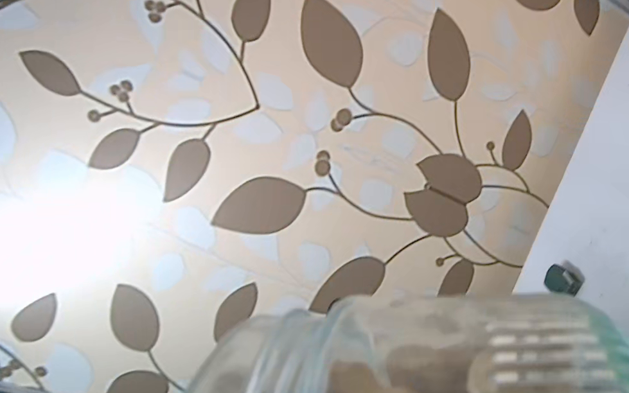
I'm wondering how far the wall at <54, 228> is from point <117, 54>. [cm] From point <117, 54> to the wall at <54, 228> it is 29.1 cm.
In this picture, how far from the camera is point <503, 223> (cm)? The scene depth at point <503, 223> is 79.3 cm.
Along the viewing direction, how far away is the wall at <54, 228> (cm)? The z-distance from the camera to the wall at <54, 228> is 85.9 cm.
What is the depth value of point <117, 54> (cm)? The camera is separated from point <117, 54> by 78.4 cm.
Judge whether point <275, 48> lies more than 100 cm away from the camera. No
